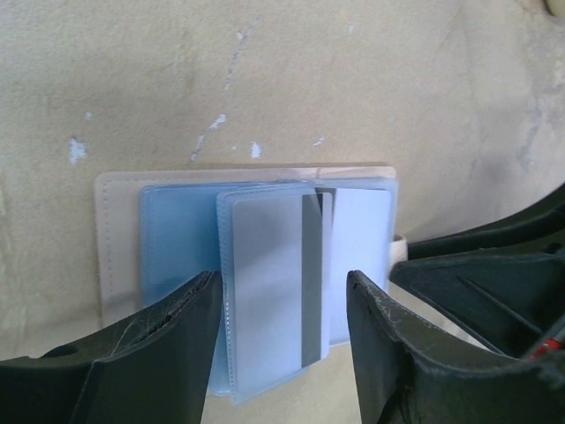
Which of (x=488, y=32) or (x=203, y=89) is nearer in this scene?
(x=203, y=89)

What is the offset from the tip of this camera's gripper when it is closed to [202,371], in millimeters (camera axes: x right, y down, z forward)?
(-25, 23, -30)

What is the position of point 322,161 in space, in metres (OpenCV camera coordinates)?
(0.021, -0.026, 0.196)

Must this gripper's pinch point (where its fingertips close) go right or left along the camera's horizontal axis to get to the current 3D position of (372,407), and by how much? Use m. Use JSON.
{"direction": "right", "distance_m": 0.023}

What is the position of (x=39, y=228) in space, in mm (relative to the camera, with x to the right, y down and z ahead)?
(-82, 6, 132)

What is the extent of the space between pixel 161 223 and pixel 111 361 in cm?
9.2

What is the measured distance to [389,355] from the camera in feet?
0.253

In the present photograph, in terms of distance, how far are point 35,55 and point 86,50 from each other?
0.015 metres

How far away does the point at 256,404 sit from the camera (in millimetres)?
202

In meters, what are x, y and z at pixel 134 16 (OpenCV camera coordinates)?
(-0.052, -0.069, 0.136)

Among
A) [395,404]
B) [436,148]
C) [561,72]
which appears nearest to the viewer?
[395,404]

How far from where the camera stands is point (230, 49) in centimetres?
15.7

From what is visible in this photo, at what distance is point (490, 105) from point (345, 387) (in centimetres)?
22.7

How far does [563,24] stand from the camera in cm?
31.5

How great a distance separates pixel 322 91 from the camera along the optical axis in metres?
0.187

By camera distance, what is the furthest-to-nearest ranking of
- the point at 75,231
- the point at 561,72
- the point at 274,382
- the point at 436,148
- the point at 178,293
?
the point at 561,72 → the point at 436,148 → the point at 274,382 → the point at 75,231 → the point at 178,293

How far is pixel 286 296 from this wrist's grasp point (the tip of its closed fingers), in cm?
2.7

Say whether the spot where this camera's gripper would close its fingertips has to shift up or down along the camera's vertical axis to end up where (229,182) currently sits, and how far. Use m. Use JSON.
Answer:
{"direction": "up", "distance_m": 0.039}

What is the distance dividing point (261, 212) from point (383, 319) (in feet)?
0.259

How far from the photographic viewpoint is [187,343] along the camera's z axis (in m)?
0.102

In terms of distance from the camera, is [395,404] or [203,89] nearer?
[395,404]

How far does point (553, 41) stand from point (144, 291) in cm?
37.4

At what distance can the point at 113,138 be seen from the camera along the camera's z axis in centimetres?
14.0

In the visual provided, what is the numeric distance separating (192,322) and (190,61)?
9.9 cm

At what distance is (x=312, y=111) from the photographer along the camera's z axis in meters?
0.186

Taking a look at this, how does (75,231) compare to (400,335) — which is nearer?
(400,335)

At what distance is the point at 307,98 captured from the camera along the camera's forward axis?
0.183 metres
